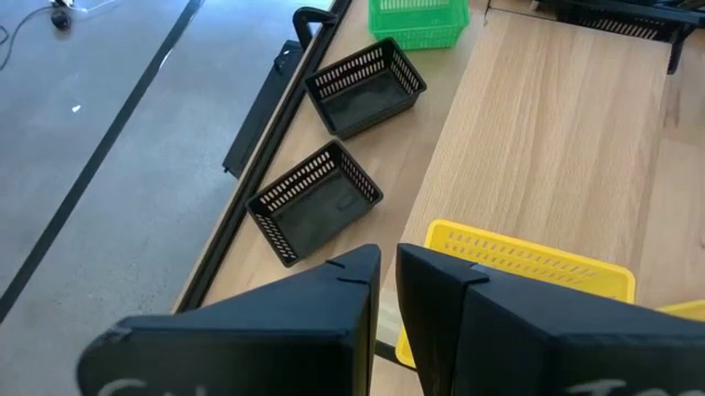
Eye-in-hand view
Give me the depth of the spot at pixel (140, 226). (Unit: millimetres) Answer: Roughly 1485 mm.
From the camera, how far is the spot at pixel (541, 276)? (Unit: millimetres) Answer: Roughly 286 mm.
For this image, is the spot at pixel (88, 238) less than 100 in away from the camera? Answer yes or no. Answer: Yes.
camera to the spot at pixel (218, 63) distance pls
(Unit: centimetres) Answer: Roughly 175.1 cm.
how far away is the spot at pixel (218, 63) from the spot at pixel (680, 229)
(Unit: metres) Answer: Roughly 1.844 m.
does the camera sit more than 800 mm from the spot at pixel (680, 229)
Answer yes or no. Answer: No.
